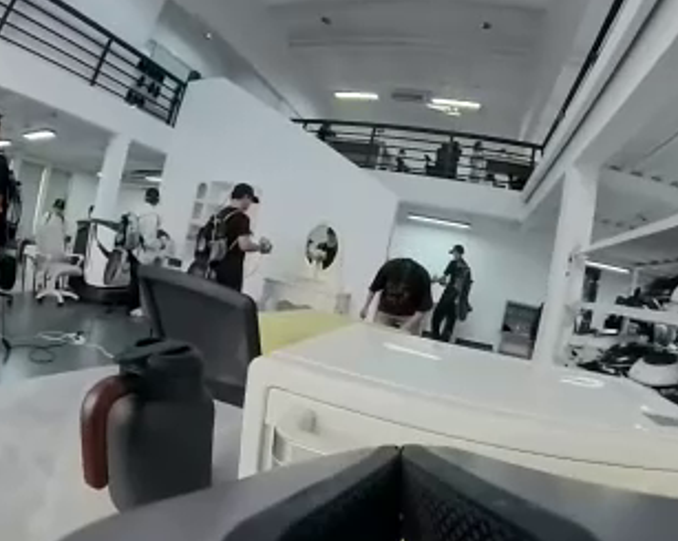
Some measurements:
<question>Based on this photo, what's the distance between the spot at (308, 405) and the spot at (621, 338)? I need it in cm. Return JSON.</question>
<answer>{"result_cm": 226}</answer>
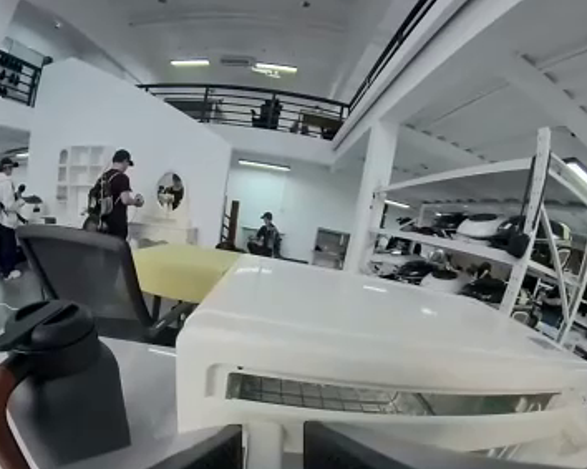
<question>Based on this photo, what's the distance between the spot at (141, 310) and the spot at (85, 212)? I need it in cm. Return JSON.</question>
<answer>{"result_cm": 373}</answer>
